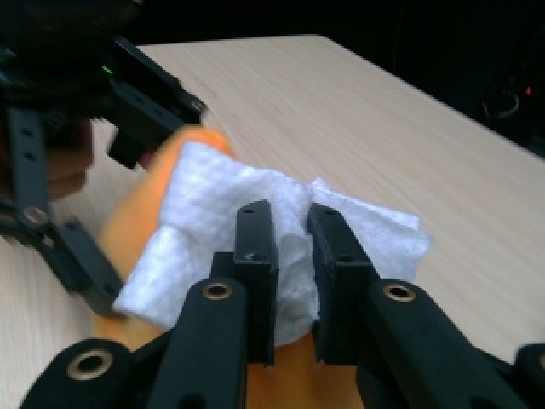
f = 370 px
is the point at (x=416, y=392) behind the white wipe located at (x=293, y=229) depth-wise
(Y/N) N
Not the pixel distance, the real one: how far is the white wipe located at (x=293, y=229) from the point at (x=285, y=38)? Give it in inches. 25.2
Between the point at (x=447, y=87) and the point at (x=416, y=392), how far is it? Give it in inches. 70.2
